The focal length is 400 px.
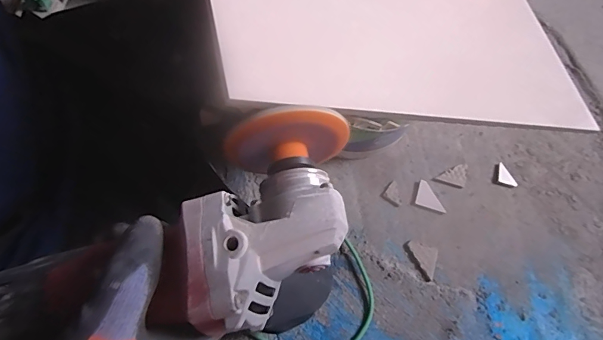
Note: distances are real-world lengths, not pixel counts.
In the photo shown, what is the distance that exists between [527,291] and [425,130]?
346mm

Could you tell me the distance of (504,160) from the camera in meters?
0.806

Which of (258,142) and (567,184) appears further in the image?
(567,184)

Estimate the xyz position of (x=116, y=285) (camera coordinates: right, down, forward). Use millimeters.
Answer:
(-88, 55, 192)

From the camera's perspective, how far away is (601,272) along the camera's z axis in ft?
2.363

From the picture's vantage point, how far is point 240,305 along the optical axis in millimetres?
195

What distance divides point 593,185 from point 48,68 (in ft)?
3.008

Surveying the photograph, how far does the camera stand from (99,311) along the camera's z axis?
0.189 m

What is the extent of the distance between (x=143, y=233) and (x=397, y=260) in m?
0.577

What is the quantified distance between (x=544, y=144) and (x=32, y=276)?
0.882 m

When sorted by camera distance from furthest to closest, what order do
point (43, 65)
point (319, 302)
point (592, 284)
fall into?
1. point (592, 284)
2. point (319, 302)
3. point (43, 65)

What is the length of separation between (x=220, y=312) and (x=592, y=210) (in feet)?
2.715

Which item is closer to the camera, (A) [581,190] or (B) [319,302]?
(B) [319,302]

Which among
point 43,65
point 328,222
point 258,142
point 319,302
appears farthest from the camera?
point 319,302

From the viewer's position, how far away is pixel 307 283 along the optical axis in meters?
0.555

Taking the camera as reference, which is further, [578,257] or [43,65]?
[578,257]

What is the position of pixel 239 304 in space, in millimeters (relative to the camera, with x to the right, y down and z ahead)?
(-30, 65, 195)

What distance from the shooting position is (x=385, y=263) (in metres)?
0.708

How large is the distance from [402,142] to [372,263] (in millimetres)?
255

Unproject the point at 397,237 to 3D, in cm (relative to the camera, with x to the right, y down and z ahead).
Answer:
(17.2, 12.1, 72.9)

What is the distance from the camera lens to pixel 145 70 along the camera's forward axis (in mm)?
476

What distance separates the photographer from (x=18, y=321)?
0.222 meters

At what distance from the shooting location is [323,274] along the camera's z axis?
57.6cm
